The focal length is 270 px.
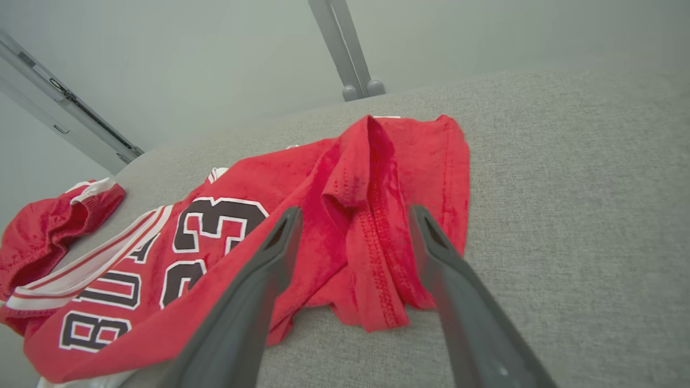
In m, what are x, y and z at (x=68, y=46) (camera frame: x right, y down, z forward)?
(-0.829, -0.442, 0.747)

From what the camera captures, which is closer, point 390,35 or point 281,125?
point 281,125

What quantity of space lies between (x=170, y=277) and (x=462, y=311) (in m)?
0.204

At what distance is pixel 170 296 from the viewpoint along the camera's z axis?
188 millimetres

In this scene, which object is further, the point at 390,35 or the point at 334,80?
the point at 334,80

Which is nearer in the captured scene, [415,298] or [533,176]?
[415,298]

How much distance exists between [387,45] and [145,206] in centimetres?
53.7

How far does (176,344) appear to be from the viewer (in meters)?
0.153

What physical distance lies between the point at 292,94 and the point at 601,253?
71.4 cm

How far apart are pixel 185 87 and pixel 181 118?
0.517 ft

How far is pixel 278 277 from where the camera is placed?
3.22 inches

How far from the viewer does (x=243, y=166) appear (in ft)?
0.674

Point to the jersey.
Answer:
[323,177]

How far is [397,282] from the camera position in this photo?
5.40 inches

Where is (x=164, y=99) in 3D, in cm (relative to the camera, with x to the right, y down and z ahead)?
(-58.3, -30.2, 84.2)

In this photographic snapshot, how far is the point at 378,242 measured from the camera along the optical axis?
139 millimetres

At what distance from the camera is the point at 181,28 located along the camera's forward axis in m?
0.637

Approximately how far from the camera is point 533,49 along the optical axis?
0.495 metres
